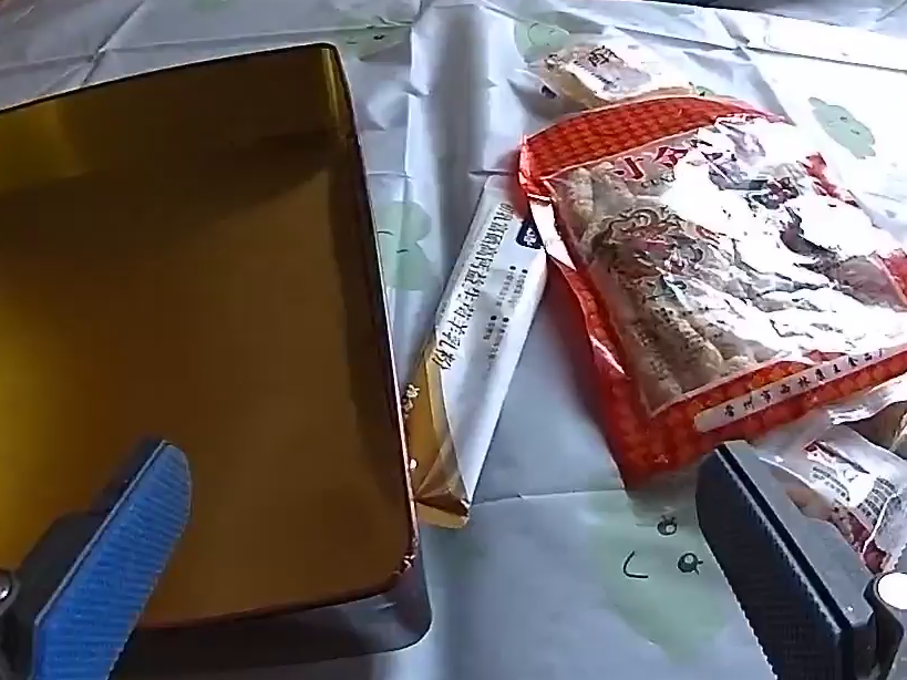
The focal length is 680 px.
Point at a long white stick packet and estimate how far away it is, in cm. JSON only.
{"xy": [467, 360], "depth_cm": 24.4}
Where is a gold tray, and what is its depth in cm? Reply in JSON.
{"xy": [61, 280], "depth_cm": 28.6}
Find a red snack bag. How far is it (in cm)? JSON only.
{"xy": [738, 296], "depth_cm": 23.6}
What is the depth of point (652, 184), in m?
0.284
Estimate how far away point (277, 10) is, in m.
0.492
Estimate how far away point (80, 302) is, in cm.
27.7
